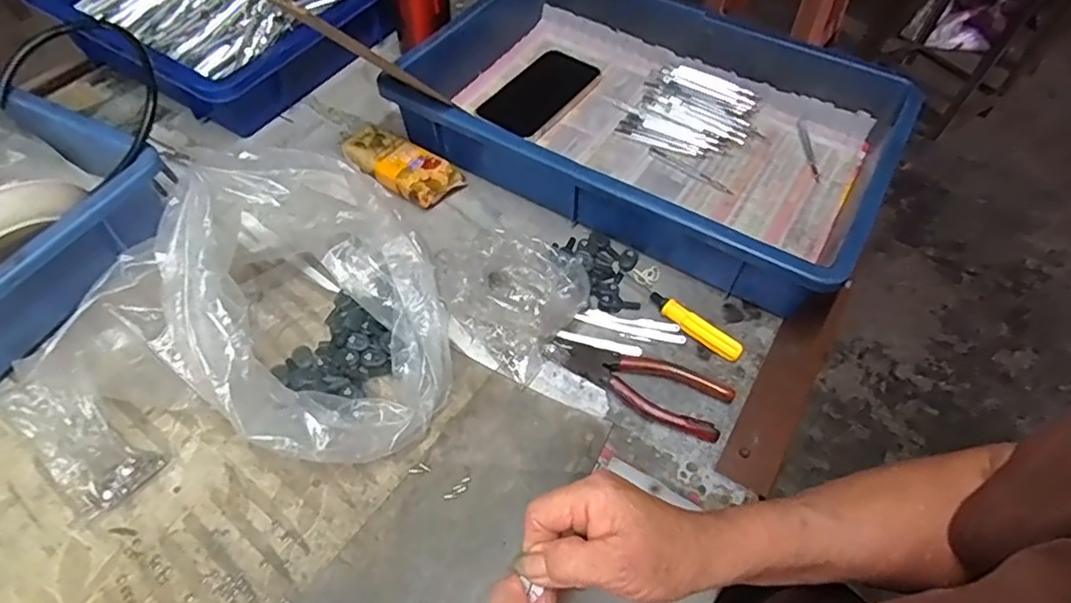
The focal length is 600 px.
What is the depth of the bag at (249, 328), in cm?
41.9
